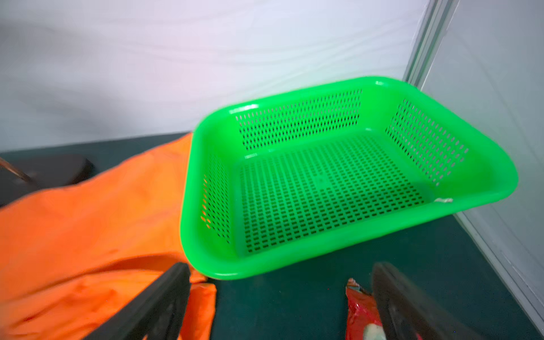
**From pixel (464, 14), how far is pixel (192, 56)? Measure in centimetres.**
45.9

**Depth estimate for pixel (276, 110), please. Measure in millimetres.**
348

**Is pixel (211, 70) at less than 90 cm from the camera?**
yes

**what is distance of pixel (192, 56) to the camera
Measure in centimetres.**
36.9

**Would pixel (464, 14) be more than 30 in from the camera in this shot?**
no

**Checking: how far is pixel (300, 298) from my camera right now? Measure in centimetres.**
23.5

